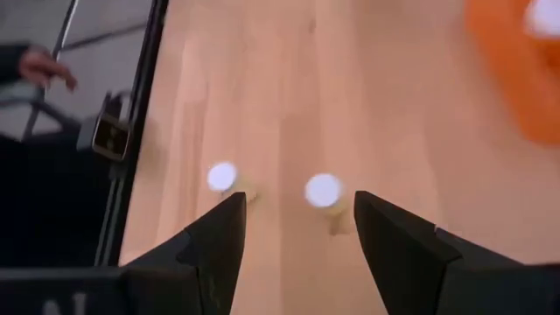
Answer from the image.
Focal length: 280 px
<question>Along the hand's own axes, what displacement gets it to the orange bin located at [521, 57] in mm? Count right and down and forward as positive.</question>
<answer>[178, -52, 136]</answer>
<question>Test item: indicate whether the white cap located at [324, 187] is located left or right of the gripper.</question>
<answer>right</answer>
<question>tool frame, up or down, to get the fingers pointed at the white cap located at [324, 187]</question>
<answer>down</answer>
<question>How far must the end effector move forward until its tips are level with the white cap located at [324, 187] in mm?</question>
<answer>99</answer>
